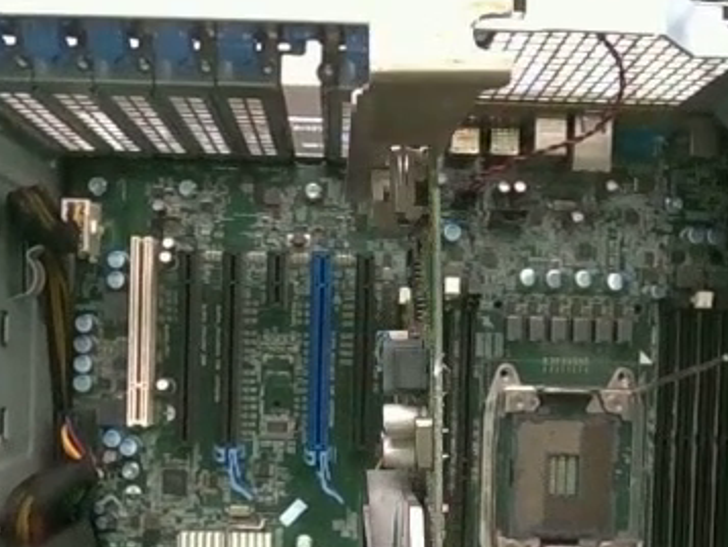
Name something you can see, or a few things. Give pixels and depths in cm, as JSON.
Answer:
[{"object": "green motherboard", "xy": [257, 360], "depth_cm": 37.2}]

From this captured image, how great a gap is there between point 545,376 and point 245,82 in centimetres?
19.5

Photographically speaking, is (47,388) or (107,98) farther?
(47,388)

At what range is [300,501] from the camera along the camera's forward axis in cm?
36.5

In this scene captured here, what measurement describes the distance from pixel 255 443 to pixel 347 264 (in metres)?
0.094

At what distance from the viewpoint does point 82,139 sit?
34.8cm

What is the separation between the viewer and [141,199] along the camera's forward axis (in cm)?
37.8

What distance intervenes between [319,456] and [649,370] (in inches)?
6.33

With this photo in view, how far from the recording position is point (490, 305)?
0.378 m

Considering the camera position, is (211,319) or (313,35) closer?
(313,35)

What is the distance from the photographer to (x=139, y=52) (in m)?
0.270

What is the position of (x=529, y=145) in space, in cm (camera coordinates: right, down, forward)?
(7.5, -5.7, 37.4)

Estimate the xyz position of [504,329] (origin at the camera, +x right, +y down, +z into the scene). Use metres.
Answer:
(0.066, 0.027, 0.376)

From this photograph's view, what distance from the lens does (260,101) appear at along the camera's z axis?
29.3 cm

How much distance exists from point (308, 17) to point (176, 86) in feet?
0.207

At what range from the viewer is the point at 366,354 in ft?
1.221

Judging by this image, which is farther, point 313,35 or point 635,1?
point 313,35

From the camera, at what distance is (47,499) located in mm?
300
